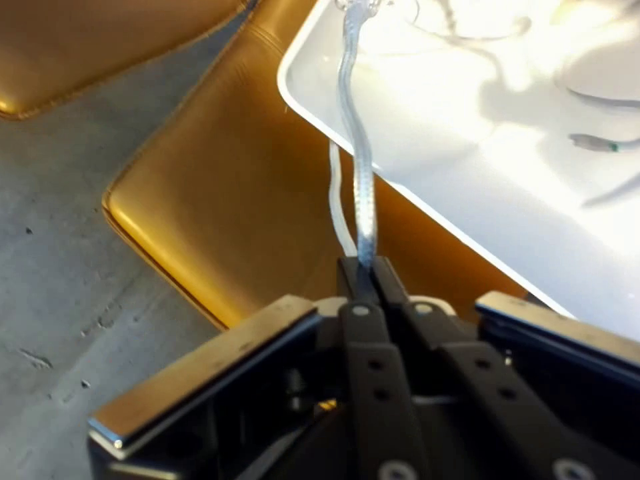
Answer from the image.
camera distance: the point at (129,454) less than the point at (446,129)?
Yes
how far away is the point at (625,282) from the camera in this shot
(in mm) Digits only.
490
Work out how far the point at (432,457) is from the camera's viewpoint. (in mm) Digits only.
78
Would you say the point at (588,49) lies more than 900 mm from where the camera is?
No
At what distance from the camera does the point at (455,175) appear? (in mm) Digits only.
464
Distance of the point at (139,331) from the lens? (in mm) Digits only.
427
